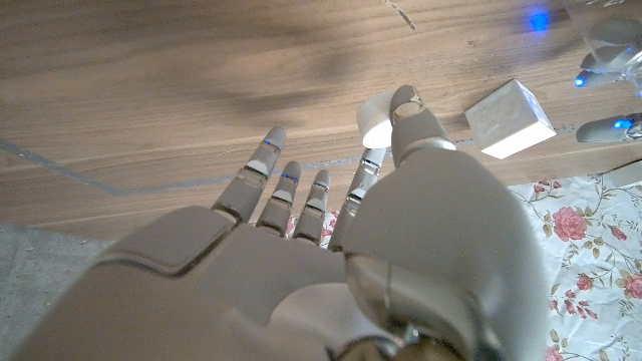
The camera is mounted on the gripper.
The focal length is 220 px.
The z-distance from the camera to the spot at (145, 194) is 13.7 inches.
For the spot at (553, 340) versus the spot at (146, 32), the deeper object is the spot at (553, 340).
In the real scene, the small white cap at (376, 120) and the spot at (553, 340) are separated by 27.4 inches, point to point.
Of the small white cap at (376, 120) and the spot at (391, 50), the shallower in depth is the small white cap at (376, 120).
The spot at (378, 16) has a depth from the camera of 6.2 inches.
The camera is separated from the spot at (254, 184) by 4.7 inches.
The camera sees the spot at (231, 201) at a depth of 4.2 inches.
